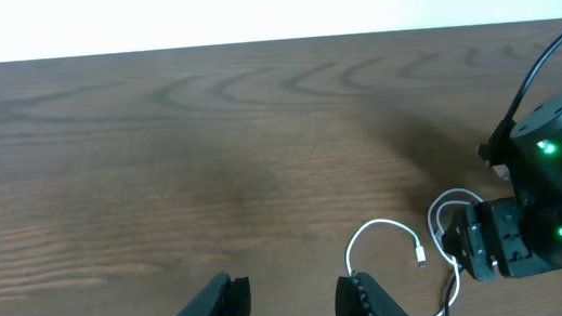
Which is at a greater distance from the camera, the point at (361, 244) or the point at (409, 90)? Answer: The point at (409, 90)
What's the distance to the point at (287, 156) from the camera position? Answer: 19.2in
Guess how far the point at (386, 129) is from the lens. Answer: 20.6in
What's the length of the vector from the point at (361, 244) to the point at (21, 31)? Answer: 21.6in
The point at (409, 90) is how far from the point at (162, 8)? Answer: 15.7in
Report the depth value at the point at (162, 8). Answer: 20.5in
